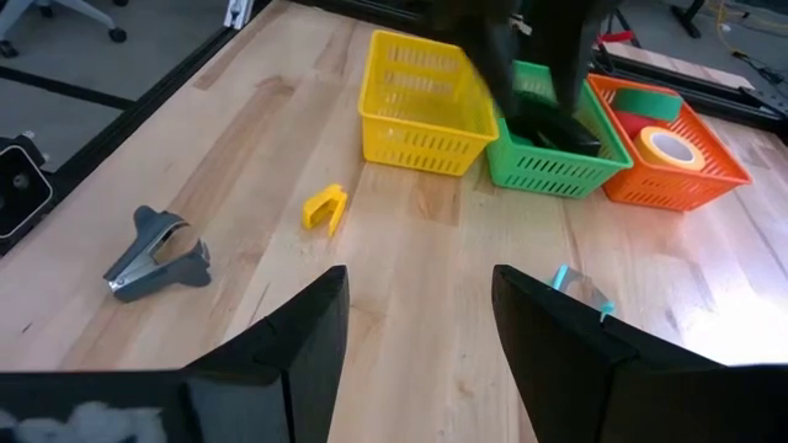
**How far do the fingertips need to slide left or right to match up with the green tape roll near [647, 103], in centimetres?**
23.9 cm right.

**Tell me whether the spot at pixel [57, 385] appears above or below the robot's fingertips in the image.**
Below.

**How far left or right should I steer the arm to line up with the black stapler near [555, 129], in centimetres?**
13.8 cm right.

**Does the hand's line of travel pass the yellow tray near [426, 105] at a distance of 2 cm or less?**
No.

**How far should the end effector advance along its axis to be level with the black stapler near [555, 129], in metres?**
Approximately 0.276 m.

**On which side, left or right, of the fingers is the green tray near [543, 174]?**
Right.

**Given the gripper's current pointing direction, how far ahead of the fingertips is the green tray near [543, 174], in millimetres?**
Approximately 233 mm.

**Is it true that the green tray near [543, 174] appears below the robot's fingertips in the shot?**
No.

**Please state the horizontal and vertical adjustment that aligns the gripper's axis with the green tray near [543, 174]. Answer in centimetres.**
11.6 cm right; 2.7 cm down.

